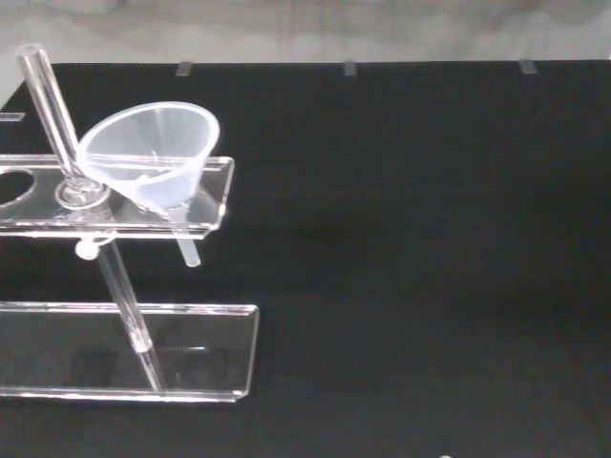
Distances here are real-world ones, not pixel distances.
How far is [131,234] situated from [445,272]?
1.076 feet

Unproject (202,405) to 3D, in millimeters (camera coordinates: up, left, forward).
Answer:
(-145, 87, 482)

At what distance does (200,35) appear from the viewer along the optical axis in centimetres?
115.7

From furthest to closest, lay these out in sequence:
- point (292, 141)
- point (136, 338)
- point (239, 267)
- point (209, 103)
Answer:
1. point (209, 103)
2. point (292, 141)
3. point (239, 267)
4. point (136, 338)

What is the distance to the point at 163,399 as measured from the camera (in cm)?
48.7

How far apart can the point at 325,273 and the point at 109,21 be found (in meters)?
0.809

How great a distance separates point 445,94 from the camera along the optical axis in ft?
2.740

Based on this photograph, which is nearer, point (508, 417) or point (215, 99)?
point (508, 417)

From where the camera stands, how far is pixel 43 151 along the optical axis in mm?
754

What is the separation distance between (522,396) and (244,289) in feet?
0.876

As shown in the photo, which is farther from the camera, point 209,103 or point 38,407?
point 209,103

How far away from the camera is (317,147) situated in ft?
2.458

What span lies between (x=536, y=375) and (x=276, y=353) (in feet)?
0.728

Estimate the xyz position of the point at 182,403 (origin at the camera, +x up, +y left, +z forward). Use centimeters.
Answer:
(-14.4, 10.4, 48.5)

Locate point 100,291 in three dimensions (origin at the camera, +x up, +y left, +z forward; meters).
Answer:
(-0.061, 0.204, 0.577)

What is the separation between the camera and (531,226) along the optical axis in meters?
0.631

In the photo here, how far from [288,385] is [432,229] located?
243mm

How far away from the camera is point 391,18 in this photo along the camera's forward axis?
3.719 feet

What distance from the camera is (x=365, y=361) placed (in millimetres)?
511

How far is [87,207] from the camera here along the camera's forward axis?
15.29 inches

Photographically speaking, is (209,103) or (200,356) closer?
(200,356)

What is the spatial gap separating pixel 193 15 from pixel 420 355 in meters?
0.868

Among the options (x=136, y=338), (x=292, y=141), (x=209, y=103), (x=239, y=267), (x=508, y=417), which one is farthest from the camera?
(x=209, y=103)
